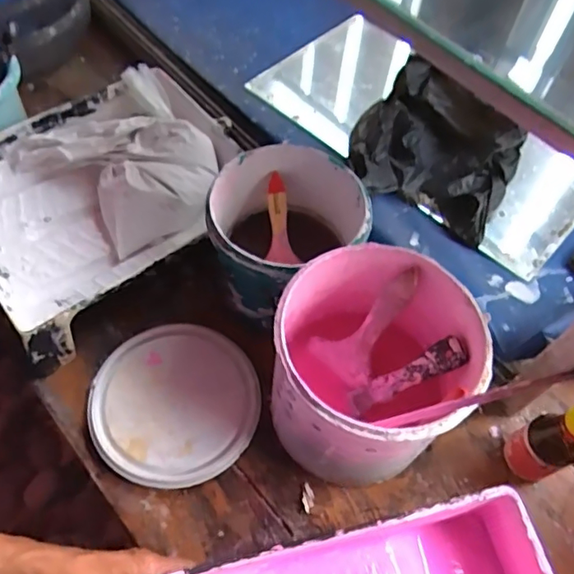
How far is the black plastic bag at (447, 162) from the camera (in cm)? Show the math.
Edges: (367, 109), (500, 204)
Actual size ≈ 21.5 cm
Size in the image = sqrt((500 - 367)^2 + (204 - 109)^2) = 163 px
Focal length ≈ 550 px
Depth = focal length * actual size / size in the image = 550 * 21.5 / 163 = 72.5 cm
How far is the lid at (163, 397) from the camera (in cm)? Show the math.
Edges: (86, 406), (261, 406)
Actual size ≈ 19.1 cm
Size in the image = 261 - 86 = 175 px
Depth = focal length * actual size / size in the image = 550 * 19.1 / 175 = 60.0 cm
